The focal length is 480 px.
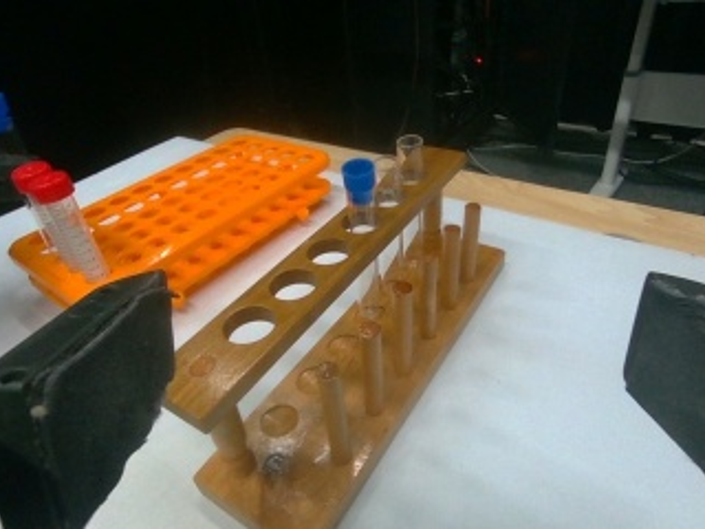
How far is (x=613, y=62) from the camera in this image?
186.3cm

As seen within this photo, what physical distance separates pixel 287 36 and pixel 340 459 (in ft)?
5.26

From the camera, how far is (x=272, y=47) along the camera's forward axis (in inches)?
63.42

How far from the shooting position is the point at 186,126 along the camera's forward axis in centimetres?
139.6

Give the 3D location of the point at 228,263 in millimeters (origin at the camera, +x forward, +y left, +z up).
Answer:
(391, 102, 1)

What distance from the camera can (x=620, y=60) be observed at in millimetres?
1847

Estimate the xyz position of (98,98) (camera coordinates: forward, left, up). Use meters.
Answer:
(1.109, 0.596, 0.389)

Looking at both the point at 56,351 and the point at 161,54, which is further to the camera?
the point at 161,54

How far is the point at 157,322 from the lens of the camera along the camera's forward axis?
0.08 m

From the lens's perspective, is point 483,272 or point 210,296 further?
point 210,296

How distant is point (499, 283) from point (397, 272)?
73mm

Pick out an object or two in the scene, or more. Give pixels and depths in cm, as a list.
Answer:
- wooden rack (346, 331): 29.3 cm
- blue-capped tube (362, 186): 23.0 cm

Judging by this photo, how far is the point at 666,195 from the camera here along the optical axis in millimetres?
1596

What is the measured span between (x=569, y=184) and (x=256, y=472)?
176.0 cm

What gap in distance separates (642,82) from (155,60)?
1.41m

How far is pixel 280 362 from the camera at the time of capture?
0.30m

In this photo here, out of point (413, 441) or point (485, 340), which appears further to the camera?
point (485, 340)

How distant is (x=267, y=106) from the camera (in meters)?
1.67
